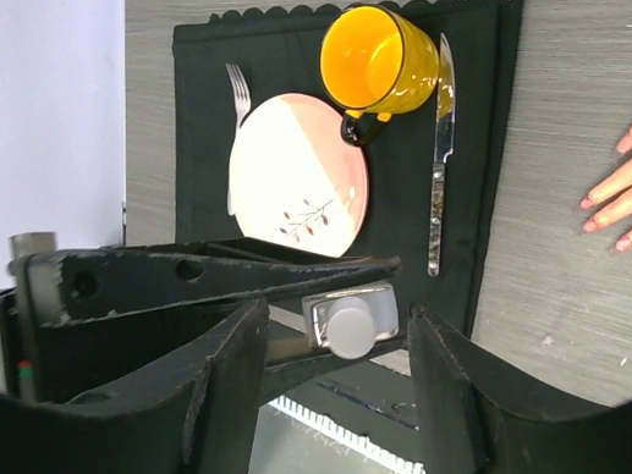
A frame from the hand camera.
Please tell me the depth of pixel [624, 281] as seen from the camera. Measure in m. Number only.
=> 0.393
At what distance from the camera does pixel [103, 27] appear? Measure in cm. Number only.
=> 79.7
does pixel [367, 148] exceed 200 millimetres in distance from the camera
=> Yes.
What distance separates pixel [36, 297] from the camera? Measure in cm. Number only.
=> 14.1
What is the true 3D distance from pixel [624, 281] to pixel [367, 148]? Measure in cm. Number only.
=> 27.8
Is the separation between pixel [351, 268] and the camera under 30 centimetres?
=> Yes.
